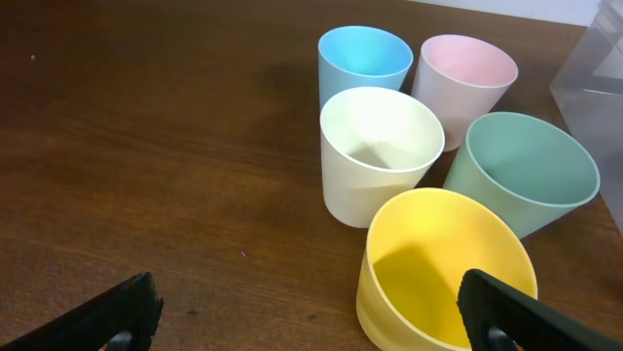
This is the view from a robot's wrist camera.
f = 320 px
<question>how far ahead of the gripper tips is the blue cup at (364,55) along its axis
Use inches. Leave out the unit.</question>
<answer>9.2</answer>
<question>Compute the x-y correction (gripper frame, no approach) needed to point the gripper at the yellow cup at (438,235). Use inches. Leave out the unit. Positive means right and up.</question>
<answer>[2.9, -1.6]</answer>
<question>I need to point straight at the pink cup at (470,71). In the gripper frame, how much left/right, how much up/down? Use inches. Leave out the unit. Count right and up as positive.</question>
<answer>[5.6, 1.3]</answer>
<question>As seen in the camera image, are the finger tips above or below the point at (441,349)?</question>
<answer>above</answer>
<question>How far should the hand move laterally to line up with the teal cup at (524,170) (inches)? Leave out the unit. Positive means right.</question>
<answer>6.1</answer>
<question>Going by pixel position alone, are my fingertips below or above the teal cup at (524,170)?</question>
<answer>below</answer>
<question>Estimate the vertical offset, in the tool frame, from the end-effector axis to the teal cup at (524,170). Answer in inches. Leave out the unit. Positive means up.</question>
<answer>-1.0</answer>
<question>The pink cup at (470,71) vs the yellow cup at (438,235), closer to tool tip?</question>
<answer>yellow cup</answer>
